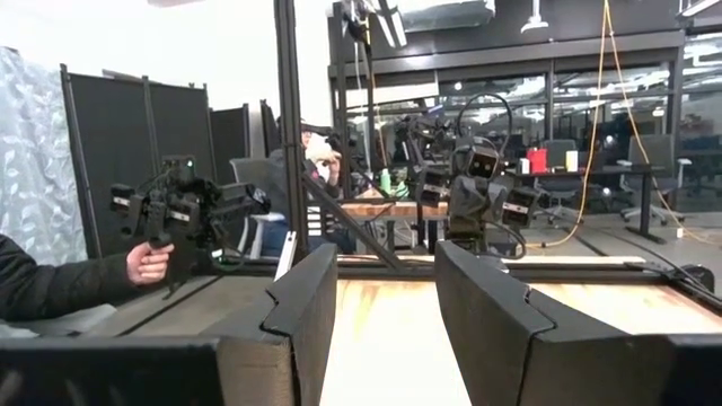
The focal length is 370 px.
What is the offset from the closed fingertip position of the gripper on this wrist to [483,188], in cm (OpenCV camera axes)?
(19.1, -3.8, 49.2)

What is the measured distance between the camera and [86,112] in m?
2.594

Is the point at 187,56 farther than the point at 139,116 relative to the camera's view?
Yes

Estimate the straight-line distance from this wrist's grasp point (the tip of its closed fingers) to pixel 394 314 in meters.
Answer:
0.541

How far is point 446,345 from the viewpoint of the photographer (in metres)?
0.515

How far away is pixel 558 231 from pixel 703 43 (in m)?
2.763

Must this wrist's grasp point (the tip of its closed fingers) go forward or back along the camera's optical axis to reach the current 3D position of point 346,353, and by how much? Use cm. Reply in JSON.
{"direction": "forward", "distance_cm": 39.8}

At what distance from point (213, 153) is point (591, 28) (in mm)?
4676

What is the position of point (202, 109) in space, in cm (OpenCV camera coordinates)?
(-162.9, -94.1, 379.1)

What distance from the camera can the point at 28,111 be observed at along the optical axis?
2.220 meters

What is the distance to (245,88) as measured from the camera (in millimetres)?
4274

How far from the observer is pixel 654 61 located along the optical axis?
4.399 metres

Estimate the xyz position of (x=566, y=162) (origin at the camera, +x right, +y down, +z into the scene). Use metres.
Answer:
(2.311, -0.425, 4.088)

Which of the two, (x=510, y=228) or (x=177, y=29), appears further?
(x=177, y=29)

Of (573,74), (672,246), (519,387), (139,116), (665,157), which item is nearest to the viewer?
(519,387)

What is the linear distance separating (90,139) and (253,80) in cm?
207.8

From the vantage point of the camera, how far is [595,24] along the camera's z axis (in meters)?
4.394

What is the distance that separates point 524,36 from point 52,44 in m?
4.779

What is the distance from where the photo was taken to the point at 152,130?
3143mm

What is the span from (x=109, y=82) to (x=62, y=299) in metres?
2.728

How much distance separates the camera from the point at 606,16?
4315 mm

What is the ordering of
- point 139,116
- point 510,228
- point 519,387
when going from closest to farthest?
point 519,387 < point 510,228 < point 139,116

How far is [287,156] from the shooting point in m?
0.792

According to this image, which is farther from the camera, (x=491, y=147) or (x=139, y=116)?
(x=139, y=116)

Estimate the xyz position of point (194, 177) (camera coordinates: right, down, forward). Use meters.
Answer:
(-0.367, -0.052, 0.814)

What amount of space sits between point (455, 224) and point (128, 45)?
374.9 cm

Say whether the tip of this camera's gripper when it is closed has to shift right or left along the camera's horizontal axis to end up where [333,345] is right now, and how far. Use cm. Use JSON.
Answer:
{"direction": "left", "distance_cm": 4.9}
